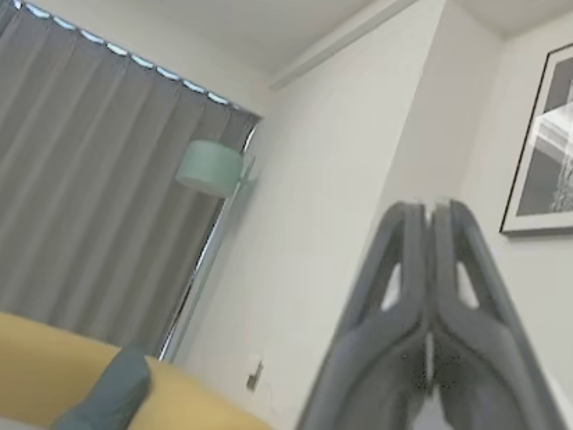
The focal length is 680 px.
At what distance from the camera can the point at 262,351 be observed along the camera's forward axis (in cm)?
248.8

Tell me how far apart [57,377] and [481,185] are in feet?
5.539

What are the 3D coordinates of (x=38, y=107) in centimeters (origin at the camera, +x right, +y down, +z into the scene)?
(-122.6, -54.8, 367.7)

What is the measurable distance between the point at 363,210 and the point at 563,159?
2.249 ft

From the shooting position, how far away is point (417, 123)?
2174mm

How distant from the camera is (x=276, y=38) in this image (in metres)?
3.613

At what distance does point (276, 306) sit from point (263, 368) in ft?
0.749

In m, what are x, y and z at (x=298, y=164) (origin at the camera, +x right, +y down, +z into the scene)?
(0.058, -0.221, 3.025)

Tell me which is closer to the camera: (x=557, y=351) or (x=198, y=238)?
(x=557, y=351)

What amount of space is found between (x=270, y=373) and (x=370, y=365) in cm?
231.6

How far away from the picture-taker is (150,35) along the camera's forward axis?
152.59 inches

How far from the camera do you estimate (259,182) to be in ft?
11.375

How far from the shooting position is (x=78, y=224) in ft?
12.122

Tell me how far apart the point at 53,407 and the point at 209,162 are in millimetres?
1229

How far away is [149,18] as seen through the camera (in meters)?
3.875

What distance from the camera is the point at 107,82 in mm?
3805

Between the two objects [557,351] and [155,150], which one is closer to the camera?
[557,351]

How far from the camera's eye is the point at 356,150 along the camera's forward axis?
96.96 inches

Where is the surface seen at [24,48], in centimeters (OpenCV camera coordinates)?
(-130.6, -85.3, 368.1)

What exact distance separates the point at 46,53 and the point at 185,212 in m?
1.075
